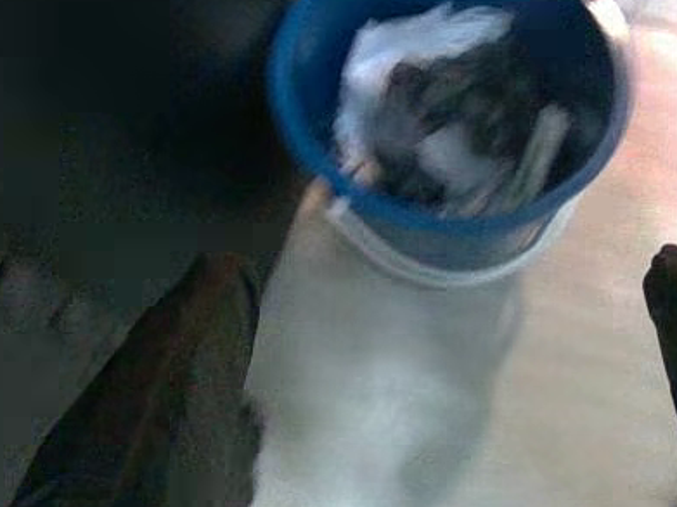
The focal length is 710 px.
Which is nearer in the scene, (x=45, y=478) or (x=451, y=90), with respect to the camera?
(x=45, y=478)

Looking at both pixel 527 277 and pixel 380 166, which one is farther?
pixel 527 277

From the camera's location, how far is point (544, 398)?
0.695m

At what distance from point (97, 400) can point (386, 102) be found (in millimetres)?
529

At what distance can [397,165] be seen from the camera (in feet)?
1.946

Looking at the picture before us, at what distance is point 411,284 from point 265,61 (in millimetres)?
289

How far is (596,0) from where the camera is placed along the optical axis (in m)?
0.563

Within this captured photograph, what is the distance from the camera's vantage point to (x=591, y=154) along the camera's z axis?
541 millimetres

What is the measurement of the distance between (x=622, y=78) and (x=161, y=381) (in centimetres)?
54.4

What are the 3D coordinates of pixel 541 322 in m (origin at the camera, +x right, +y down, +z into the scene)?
(0.209, 0.071, 0.721)

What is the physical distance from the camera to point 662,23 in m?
0.829

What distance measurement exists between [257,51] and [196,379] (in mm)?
508

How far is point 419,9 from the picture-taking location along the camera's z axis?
0.646 meters

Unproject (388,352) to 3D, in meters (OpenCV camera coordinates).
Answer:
(0.052, 0.099, 0.728)

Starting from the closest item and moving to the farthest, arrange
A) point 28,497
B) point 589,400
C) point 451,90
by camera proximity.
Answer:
point 28,497 → point 451,90 → point 589,400

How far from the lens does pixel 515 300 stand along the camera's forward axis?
2.403ft

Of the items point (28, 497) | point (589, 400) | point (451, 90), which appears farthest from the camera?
point (589, 400)

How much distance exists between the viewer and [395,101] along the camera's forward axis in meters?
0.578

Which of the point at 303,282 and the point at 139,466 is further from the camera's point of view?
the point at 303,282

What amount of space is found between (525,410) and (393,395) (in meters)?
0.130

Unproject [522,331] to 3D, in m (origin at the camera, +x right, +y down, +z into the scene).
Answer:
(0.188, 0.079, 0.720)

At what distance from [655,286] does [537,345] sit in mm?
636

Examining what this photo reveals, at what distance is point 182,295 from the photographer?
9.3cm
